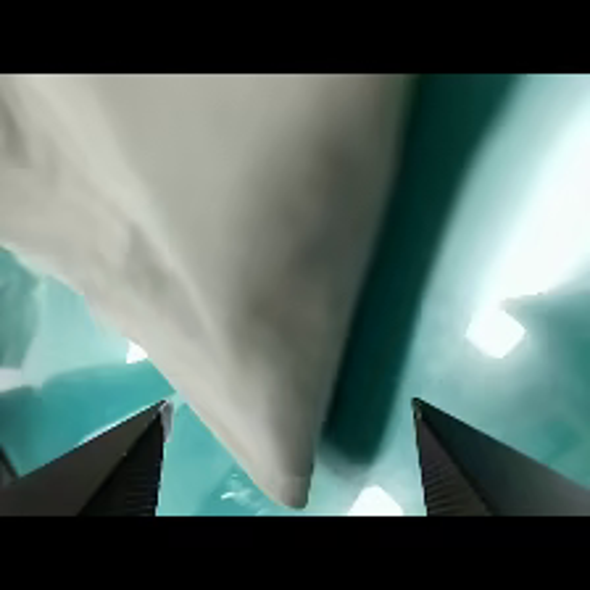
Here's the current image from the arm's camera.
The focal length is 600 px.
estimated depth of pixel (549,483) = 4.4 in.
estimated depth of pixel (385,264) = 7.2 in.
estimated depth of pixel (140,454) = 5.7 in.
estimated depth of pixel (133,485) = 5.5 in.
